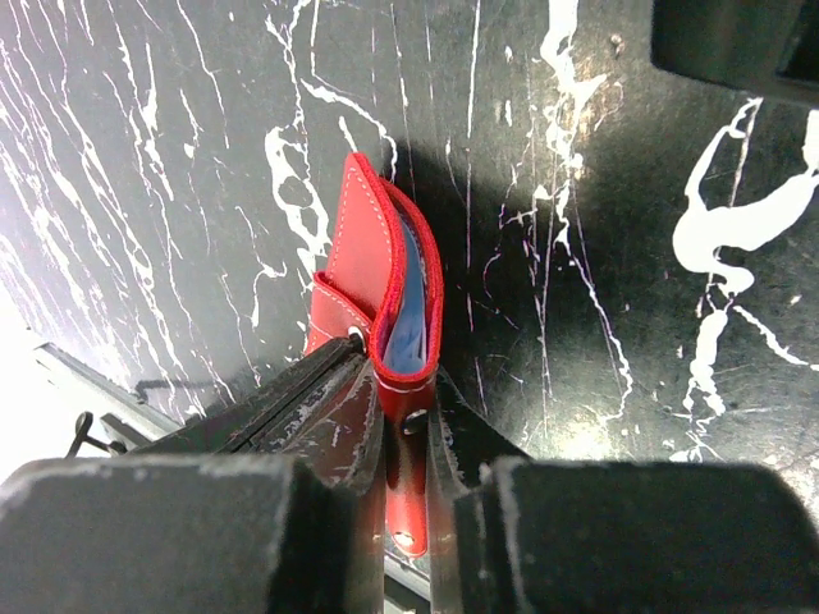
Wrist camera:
Is the gripper lined up with the wallet to within 2.4 centimetres? Write 1 for yes and 0 for no.
Answer: 0
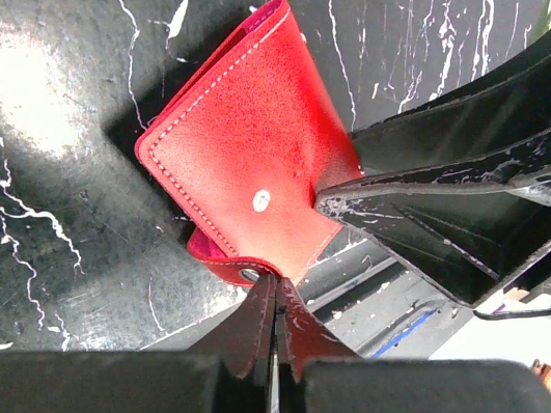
Is the gripper lined up with the red card holder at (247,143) to within 1 centimetre? Write 1 for yes and 0 for no.
Answer: 0
